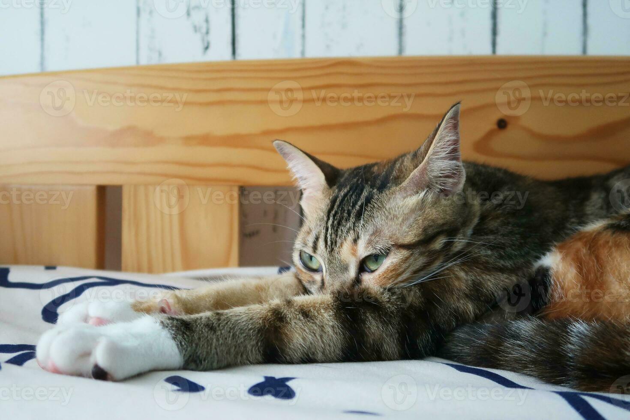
Q1. I need to know: is the spot at (423, 337) nearer the camera than the wooden plank at (179, 228) is?
A1. yep

Q2. I need to know: is the spot at (313, 322) nearer the camera than the spot at (586, 13) is?
A2. yep

Q3. In this picture, how far from the camera is the spot at (475, 301)?
A3. roughly 24.6 cm

Q4. What's the straight distance from the wooden plank at (179, 228) over to the spot at (423, 337)?
A4. roughly 23.2 cm

